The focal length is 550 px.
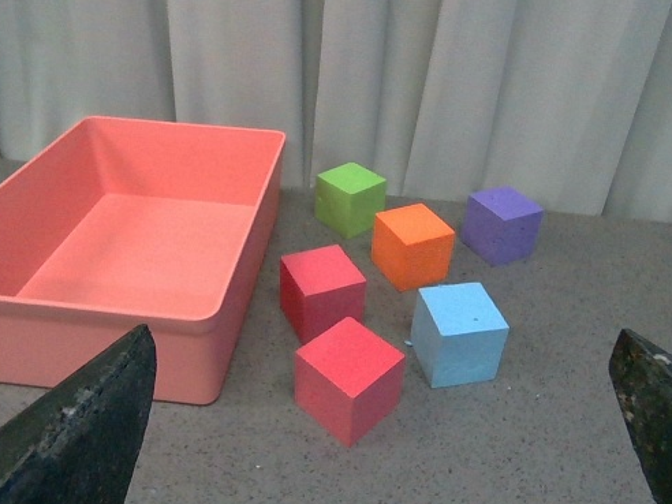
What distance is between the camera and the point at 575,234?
2.242ft

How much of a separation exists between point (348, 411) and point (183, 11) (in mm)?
502

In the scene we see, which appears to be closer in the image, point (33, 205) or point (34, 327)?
point (34, 327)

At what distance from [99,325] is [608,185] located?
622 mm

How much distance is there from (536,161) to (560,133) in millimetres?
46

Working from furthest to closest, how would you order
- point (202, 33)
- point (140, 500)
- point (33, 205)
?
1. point (202, 33)
2. point (33, 205)
3. point (140, 500)

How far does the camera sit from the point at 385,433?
16.40 inches

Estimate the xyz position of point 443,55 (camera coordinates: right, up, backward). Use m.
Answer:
(0.120, 0.221, -0.610)

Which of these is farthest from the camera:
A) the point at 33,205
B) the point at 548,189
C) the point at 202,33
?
the point at 548,189

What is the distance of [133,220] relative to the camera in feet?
2.088

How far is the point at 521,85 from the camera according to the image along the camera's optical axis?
2.099 ft

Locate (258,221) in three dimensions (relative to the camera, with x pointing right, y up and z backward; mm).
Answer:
(-72, 28, -508)

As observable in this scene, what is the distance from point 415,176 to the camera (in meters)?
0.714

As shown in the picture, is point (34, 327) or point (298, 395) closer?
point (34, 327)

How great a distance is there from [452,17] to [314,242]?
289mm

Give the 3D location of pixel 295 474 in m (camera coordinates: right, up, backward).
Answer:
(-0.028, -0.156, -0.383)

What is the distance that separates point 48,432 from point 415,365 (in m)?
0.427

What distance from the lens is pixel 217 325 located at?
1.243ft

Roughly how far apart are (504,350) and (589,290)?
15.3 centimetres

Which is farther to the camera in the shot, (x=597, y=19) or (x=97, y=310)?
(x=597, y=19)

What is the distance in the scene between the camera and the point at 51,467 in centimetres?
6.7

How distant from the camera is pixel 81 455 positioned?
0.074m

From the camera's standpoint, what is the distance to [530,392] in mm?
462
